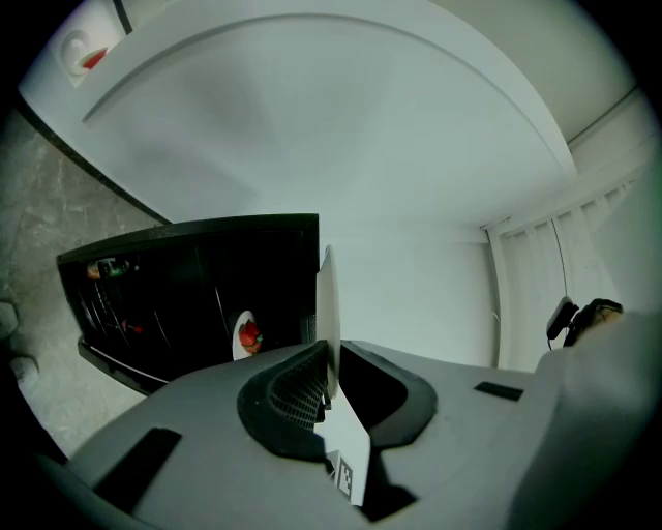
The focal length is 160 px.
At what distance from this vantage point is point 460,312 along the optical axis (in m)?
1.041

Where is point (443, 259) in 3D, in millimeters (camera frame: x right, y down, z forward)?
(872, -38, 1093)

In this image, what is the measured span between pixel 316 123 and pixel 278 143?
14.7 cm

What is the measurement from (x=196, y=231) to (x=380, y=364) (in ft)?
0.868

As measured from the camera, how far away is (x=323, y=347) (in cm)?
10.2

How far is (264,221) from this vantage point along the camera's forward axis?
185 mm

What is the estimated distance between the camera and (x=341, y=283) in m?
0.907

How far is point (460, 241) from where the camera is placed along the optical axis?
117.0 centimetres

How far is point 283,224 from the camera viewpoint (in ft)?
0.621

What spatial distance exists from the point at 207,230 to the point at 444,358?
58.84 inches

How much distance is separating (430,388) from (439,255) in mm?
1319

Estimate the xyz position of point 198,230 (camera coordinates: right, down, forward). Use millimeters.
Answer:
(-194, -48, 178)

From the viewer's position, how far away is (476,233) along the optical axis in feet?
4.090

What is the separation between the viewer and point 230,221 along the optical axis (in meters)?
0.180

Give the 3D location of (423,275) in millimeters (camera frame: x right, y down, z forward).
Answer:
(644, 85, 1027)

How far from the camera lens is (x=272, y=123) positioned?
0.373m
